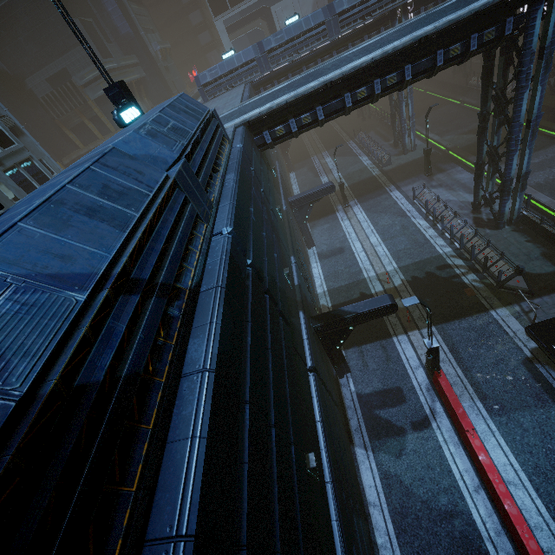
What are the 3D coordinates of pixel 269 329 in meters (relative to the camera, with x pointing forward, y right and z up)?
(6.08, -0.18, -1.13)

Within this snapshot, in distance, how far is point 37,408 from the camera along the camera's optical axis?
1.90m

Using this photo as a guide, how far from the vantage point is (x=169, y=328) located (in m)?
3.60

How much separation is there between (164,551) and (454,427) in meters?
13.4

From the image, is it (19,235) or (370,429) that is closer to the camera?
(19,235)

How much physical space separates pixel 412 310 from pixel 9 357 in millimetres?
17412

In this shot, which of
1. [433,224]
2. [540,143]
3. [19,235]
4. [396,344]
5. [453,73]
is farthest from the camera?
[453,73]

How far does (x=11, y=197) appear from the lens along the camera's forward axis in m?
16.6

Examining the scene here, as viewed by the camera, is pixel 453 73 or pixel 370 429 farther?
pixel 453 73

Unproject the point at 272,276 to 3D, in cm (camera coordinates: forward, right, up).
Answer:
(802, -14, 4)

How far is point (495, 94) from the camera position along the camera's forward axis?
1455cm

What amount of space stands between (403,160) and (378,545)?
3004 cm

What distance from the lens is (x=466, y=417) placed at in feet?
36.2

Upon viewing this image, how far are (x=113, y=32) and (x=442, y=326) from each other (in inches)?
1897

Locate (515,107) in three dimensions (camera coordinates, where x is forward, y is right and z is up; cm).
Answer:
(1336, 1146, 820)

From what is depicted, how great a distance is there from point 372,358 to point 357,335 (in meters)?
1.73

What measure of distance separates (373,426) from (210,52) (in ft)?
223

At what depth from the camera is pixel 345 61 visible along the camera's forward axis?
1302cm

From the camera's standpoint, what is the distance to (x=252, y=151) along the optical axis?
41.3ft

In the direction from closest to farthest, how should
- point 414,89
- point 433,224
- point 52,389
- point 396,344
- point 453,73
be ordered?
1. point 52,389
2. point 396,344
3. point 433,224
4. point 453,73
5. point 414,89

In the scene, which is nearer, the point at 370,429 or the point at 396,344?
the point at 370,429

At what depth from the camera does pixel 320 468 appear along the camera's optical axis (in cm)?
702

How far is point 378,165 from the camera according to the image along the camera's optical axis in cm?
2995
